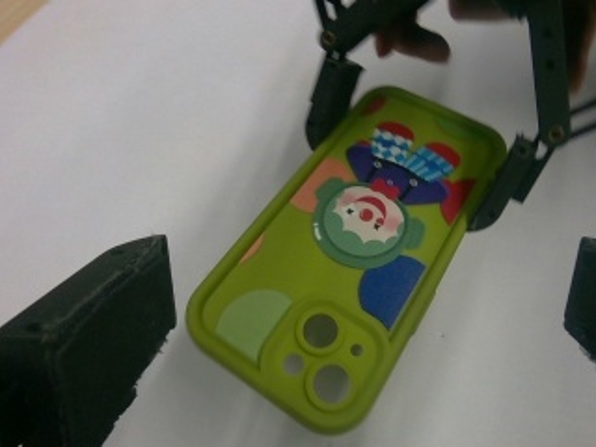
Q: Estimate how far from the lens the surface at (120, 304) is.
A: About 70 mm
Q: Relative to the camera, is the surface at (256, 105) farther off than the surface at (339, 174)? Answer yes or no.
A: Yes
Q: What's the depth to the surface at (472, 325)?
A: About 195 mm
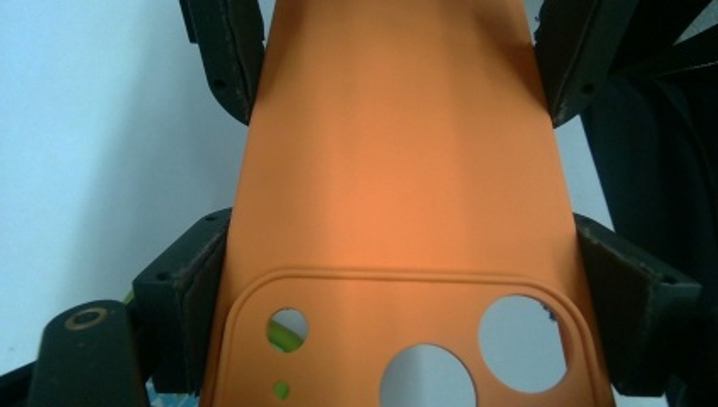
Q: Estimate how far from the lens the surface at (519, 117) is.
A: About 84 mm
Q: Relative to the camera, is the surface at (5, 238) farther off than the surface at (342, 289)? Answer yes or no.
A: Yes
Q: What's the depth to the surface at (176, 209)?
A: About 164 mm
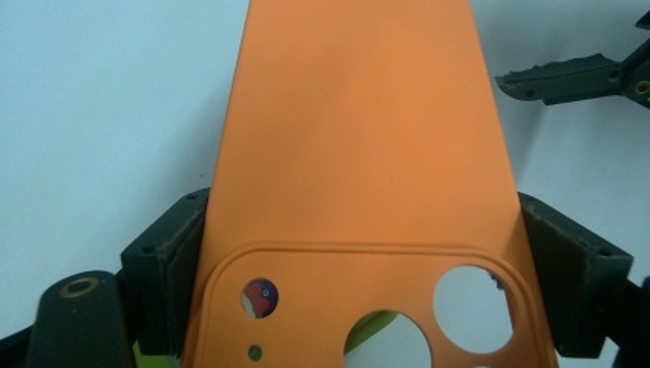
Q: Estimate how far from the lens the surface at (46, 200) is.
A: About 161 mm
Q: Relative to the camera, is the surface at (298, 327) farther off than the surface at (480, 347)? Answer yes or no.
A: No
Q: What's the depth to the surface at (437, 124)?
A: About 84 mm
